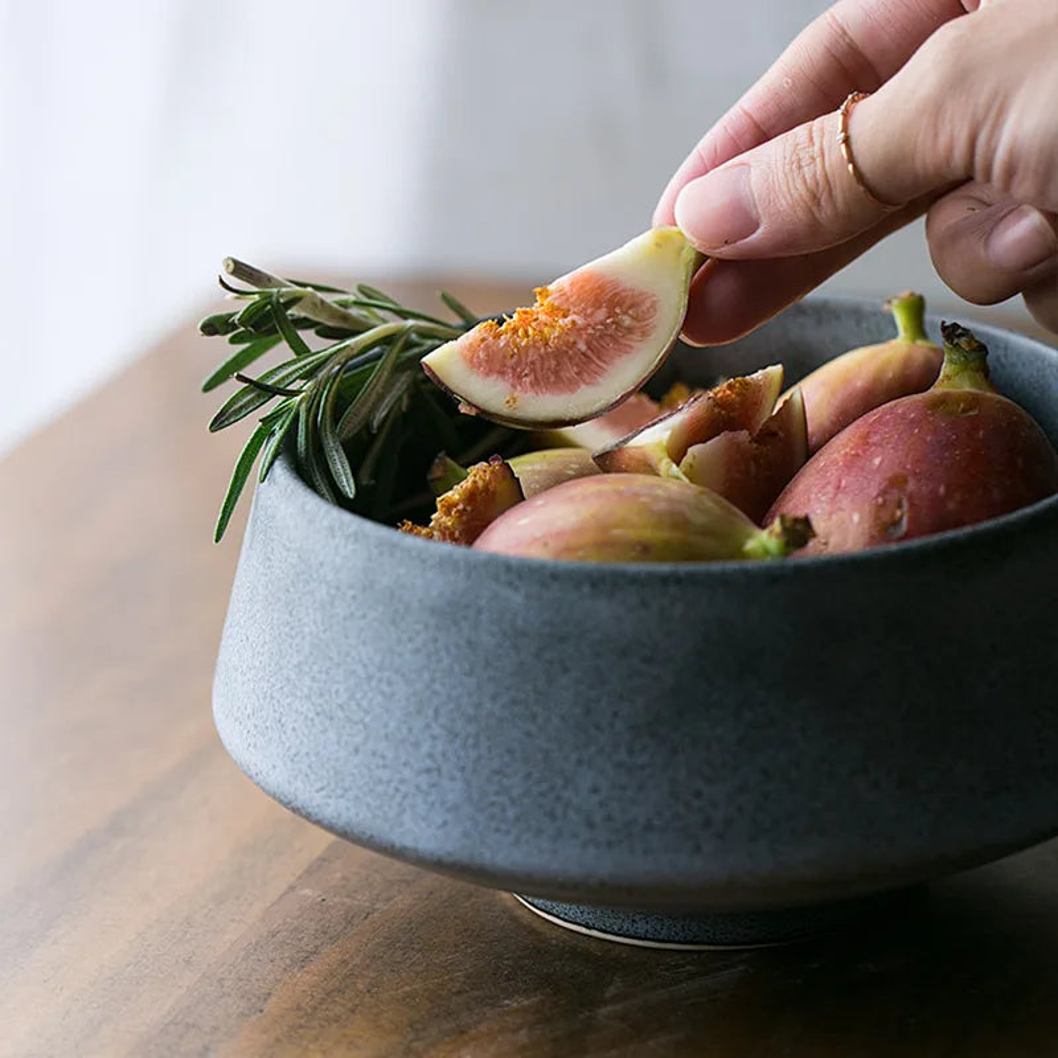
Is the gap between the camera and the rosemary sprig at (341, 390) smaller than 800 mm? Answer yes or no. Yes.
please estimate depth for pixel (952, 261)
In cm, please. 49.7 cm.
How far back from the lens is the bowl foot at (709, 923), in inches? 16.1 in.
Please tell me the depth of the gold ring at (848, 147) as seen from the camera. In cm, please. 43.5 cm.
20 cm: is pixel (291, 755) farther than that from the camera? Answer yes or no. Yes.
